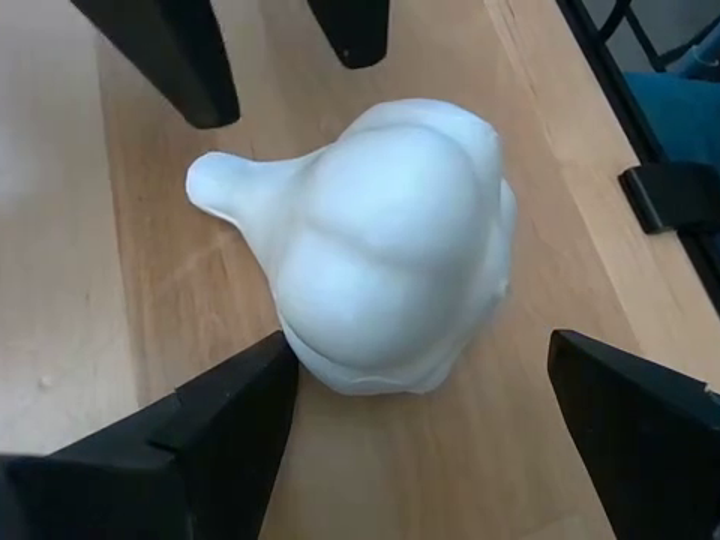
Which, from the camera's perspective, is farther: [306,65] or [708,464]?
[306,65]

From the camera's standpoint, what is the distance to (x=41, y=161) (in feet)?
0.367

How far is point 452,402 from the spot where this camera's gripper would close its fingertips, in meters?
0.019

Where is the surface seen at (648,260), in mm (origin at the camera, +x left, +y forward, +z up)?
(-101, 165, 3)

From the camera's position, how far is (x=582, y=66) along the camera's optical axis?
0.200m

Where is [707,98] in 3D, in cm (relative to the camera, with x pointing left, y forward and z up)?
(-40.8, 55.1, 20.2)

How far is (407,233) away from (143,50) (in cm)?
5.4

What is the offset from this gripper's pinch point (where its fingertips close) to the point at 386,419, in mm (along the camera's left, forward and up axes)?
(9, 5, -15)

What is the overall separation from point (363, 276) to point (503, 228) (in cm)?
3.2

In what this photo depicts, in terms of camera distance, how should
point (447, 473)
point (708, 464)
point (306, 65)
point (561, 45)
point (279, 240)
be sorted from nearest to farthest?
1. point (708, 464)
2. point (279, 240)
3. point (447, 473)
4. point (306, 65)
5. point (561, 45)

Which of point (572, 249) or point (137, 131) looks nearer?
point (137, 131)

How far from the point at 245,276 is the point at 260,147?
38mm

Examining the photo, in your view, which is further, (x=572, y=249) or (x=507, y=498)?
(x=572, y=249)

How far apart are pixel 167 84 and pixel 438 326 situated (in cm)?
6.3

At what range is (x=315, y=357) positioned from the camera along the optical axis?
0.280 ft

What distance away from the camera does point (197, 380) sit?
7.9cm

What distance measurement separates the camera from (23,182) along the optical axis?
109 mm

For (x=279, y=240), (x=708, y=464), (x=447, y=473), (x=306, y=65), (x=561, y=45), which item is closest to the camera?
(x=708, y=464)

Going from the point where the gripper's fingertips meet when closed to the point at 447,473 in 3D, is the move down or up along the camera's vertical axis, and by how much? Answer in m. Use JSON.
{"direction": "down", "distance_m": 0.028}

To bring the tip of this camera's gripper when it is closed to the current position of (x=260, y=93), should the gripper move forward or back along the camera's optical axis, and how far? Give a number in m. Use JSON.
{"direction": "forward", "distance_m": 0.031}

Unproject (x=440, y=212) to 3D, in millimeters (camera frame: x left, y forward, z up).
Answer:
(-12, 72, 9)

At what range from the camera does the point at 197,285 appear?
112 millimetres

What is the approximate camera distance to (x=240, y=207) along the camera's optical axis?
0.106 m

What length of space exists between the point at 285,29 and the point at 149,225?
0.079m

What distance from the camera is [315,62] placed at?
0.495ft

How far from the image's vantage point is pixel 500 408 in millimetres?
124

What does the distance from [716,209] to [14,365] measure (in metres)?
0.226
